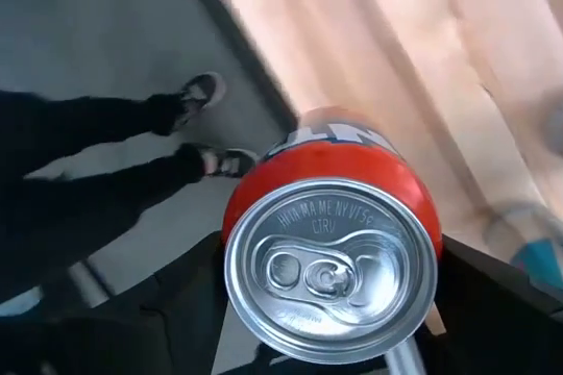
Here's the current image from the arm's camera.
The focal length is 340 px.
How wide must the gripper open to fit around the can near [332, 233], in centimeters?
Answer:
approximately 6.0 centimetres
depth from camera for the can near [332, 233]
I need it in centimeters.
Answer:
approximately 8.4 centimetres
